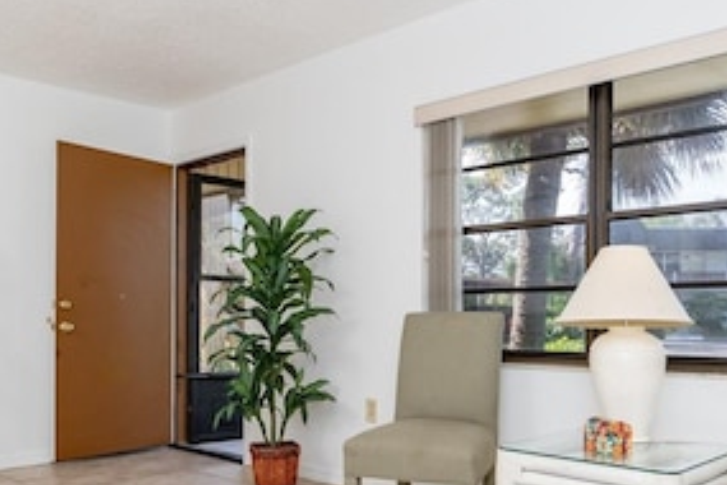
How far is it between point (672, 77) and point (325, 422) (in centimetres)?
251

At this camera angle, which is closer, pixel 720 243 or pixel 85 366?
pixel 720 243

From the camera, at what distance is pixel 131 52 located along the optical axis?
443 centimetres

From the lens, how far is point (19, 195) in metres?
4.86

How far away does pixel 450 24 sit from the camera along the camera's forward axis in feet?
12.4

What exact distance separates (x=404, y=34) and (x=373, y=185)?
77cm

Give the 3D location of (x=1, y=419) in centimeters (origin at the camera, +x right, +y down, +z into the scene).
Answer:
(-224, 111, 464)

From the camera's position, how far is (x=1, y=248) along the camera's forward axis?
15.6ft

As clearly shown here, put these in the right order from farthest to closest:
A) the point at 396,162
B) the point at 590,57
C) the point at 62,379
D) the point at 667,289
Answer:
the point at 62,379, the point at 396,162, the point at 590,57, the point at 667,289

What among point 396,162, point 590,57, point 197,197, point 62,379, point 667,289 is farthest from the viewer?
point 197,197

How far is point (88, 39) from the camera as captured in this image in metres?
4.23

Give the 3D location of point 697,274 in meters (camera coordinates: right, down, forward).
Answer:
(1.30, 0.13, 2.91)

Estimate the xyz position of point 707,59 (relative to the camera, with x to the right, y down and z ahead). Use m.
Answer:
(1.32, -0.68, 2.95)

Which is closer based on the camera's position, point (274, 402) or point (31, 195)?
point (274, 402)

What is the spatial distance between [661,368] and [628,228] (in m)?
0.82

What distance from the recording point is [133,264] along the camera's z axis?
17.2 ft

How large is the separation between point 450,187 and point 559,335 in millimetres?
917

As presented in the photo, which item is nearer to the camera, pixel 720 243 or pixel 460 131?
pixel 720 243

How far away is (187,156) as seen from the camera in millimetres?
5435

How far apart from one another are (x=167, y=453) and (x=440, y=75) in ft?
10.3

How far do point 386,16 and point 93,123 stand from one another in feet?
7.82

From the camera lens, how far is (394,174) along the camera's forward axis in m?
3.97

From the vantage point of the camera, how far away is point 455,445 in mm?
2724
